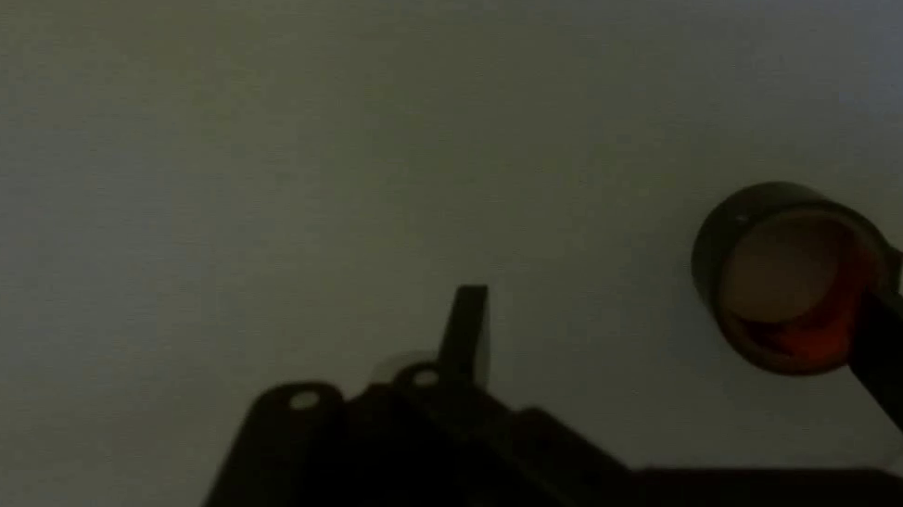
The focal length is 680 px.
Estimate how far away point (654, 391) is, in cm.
21.1
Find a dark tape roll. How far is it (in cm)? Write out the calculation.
Position in the image: (775, 213)
Edges: (735, 348), (837, 203)
Span in pixels = √((837 − 735)² + (348 − 203)²) = 177 px
Physical span ≈ 4.5 cm
Depth = focal length × physical span / span in pixels = 680 × 4.5 / 177 = 17.3 cm
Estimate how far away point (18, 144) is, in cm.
20.3
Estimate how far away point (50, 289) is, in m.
0.213
